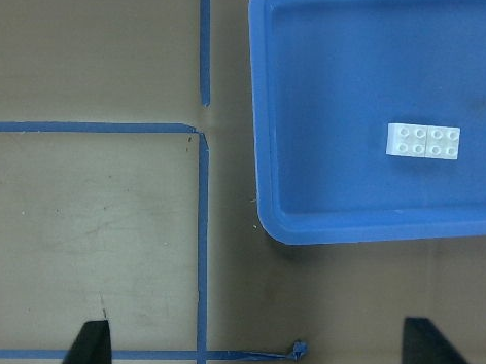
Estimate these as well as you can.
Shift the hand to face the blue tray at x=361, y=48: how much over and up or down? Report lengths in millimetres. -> right 128 mm; up 126 mm
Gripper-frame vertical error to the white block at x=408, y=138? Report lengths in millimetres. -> up 36 mm
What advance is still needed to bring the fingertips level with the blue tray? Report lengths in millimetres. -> 347 mm
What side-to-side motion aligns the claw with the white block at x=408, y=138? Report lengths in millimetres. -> right 171 mm
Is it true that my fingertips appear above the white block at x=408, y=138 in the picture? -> no
